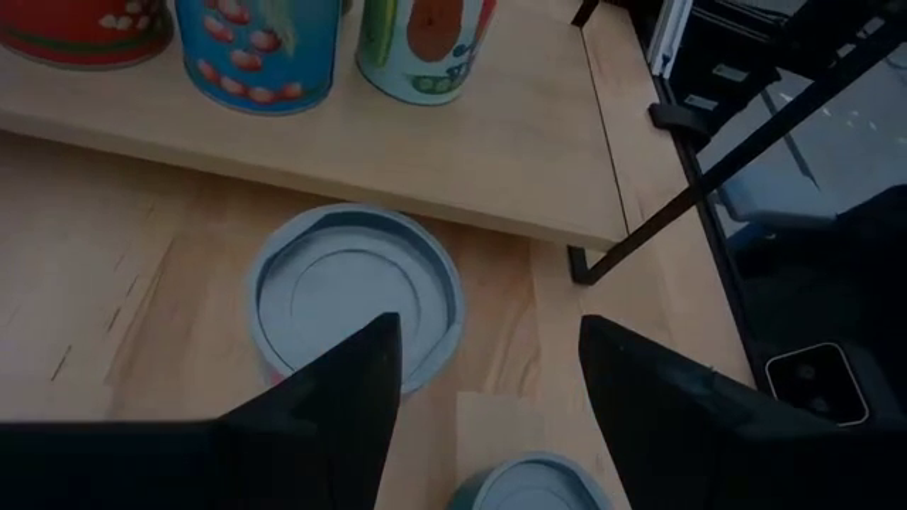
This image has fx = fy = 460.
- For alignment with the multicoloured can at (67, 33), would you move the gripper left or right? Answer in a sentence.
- To grasp the multicoloured can at (67, 33), the jaws have to slide left.
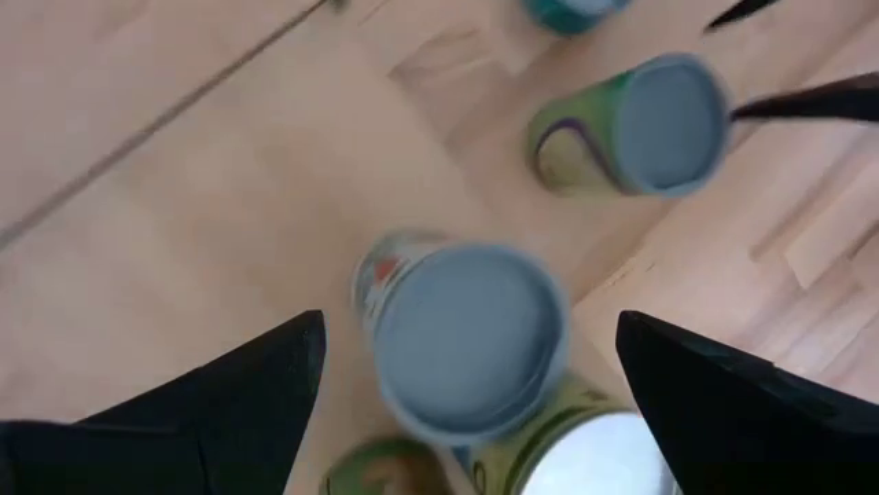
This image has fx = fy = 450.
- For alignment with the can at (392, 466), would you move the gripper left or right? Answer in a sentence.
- To grasp the can at (392, 466), the jaws have to slide left.
